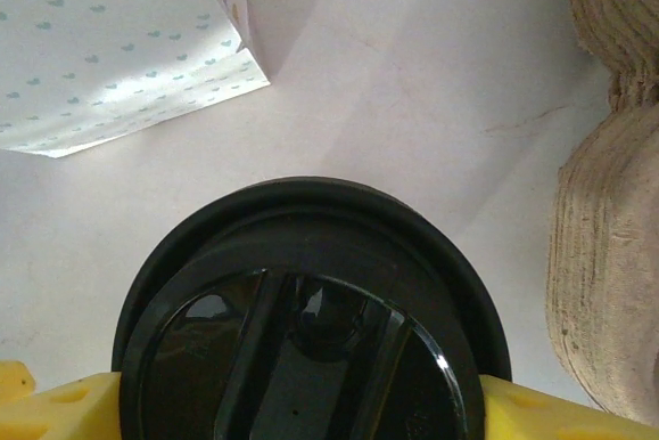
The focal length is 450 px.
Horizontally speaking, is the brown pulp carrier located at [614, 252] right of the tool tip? Yes.
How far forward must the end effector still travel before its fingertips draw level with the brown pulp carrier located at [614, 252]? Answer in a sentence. Measured along the approach axis, the fingertips are short of the brown pulp carrier located at [614, 252] by 32 millimetres.
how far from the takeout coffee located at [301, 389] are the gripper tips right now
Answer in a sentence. The takeout coffee located at [301, 389] sits 14 millimetres from the gripper's fingertips.
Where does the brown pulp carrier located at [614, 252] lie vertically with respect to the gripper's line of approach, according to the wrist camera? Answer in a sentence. In the end effector frame, the vertical misalignment between the approach axis and the brown pulp carrier located at [614, 252] is 18 millimetres up.
